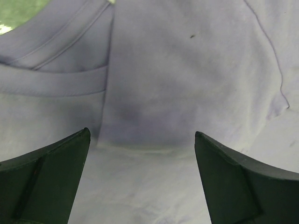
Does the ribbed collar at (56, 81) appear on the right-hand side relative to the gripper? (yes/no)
No
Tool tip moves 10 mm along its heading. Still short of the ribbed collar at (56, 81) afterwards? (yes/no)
Yes
